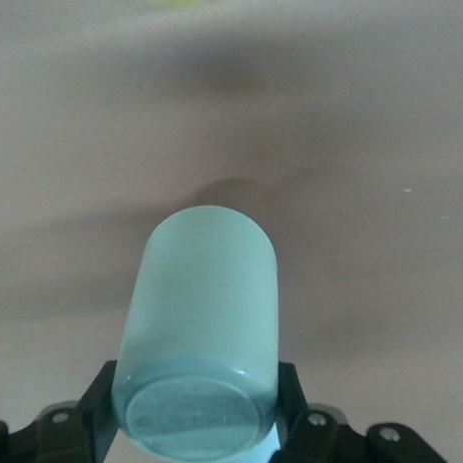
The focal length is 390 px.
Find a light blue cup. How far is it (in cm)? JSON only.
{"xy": [196, 383], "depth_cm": 12.0}
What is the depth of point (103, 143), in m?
0.22
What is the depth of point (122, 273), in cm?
26.5
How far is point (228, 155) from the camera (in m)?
0.22
